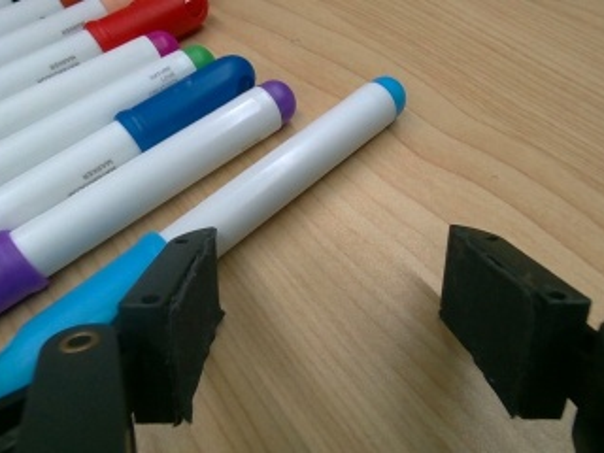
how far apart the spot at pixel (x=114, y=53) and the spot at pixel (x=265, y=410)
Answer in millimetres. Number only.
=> 123
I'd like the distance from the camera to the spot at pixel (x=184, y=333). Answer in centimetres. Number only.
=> 6.5
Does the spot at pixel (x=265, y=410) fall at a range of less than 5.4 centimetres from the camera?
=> Nope.
